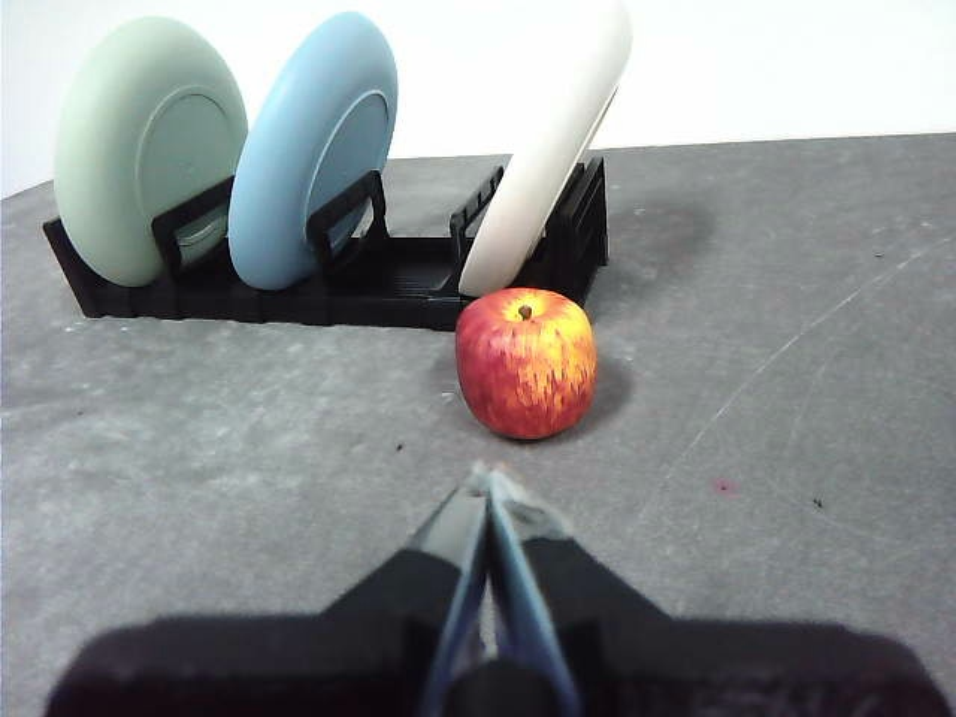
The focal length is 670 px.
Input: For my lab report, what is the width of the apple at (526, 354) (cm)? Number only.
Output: 6.6
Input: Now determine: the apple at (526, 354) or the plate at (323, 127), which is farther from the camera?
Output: plate
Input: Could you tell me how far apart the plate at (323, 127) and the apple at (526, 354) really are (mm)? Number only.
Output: 200
